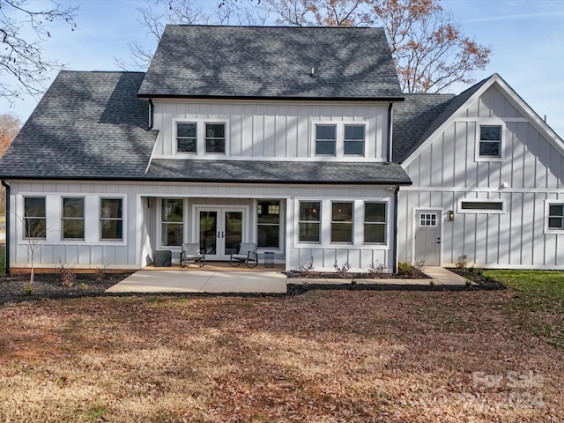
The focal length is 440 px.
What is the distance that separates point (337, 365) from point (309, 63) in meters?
13.4

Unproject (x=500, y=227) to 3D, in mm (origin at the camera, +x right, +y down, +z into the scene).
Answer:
(8053, 600, 16297)

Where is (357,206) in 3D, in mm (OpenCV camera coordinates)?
(2488, -160, 14633)

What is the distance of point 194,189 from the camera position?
14.7 meters

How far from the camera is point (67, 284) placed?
12.2m

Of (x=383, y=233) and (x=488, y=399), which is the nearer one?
(x=488, y=399)

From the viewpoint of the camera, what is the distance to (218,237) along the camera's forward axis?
16.8 m

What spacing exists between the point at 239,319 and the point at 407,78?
1009 inches

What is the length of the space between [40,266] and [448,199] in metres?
14.3

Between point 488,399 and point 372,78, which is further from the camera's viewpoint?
point 372,78

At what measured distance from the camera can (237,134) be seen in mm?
15938

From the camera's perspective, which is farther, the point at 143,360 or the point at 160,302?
the point at 160,302

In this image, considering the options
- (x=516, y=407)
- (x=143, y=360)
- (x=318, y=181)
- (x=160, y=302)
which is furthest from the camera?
(x=318, y=181)

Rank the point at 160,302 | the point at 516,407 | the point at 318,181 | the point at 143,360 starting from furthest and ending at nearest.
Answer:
the point at 318,181 > the point at 160,302 > the point at 143,360 > the point at 516,407

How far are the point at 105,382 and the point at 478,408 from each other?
4.67 metres

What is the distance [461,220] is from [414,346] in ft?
33.2

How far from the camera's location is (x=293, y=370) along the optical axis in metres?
6.35

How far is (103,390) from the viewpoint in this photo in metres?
5.56

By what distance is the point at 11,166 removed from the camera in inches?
562

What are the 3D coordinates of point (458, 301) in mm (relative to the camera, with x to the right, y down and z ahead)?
(4395, 2247, 11023)

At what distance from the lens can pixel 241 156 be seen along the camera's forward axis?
15.9 m

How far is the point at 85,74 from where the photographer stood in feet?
60.2

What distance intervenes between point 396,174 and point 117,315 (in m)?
9.74
